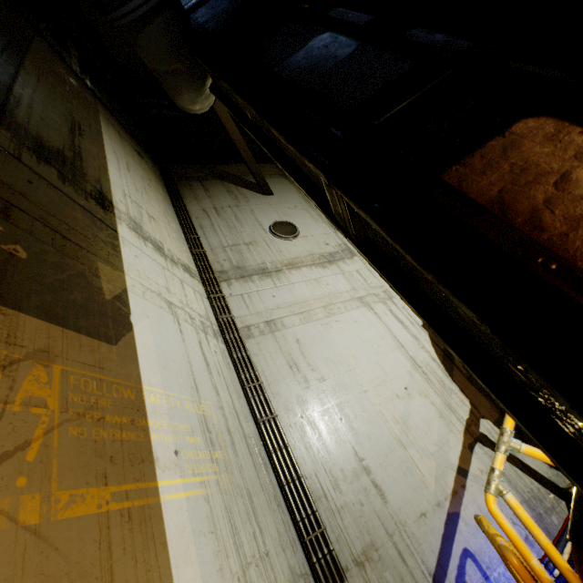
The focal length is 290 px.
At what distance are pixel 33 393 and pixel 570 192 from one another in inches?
103

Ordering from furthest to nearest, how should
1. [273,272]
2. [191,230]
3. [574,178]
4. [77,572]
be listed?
1. [191,230]
2. [273,272]
3. [77,572]
4. [574,178]

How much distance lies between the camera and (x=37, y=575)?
131 cm

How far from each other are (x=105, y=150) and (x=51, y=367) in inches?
205

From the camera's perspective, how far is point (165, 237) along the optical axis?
5.66m

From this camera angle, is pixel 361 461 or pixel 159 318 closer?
pixel 159 318

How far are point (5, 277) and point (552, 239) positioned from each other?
9.74ft

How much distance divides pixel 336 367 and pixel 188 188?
673 centimetres

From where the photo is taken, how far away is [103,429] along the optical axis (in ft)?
6.64

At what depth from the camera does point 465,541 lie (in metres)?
3.71

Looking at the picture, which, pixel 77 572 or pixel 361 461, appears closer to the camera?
pixel 77 572

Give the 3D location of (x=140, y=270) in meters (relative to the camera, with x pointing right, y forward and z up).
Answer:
(-2.04, 3.94, 0.29)

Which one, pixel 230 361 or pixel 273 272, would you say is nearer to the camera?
pixel 230 361

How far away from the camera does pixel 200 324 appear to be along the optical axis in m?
4.63

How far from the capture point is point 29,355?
1.88m

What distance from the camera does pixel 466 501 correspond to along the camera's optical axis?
4035 mm

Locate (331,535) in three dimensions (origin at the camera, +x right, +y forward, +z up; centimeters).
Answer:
(48, 351, -293)

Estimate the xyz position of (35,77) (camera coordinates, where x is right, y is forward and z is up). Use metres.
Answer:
(-4.14, 4.72, 3.46)

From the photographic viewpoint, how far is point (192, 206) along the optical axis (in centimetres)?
792

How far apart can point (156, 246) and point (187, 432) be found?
10.8 feet

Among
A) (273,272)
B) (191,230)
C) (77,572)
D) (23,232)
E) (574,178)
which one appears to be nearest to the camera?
(574,178)

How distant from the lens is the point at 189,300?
484 cm

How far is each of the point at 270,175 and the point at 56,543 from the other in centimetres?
1020
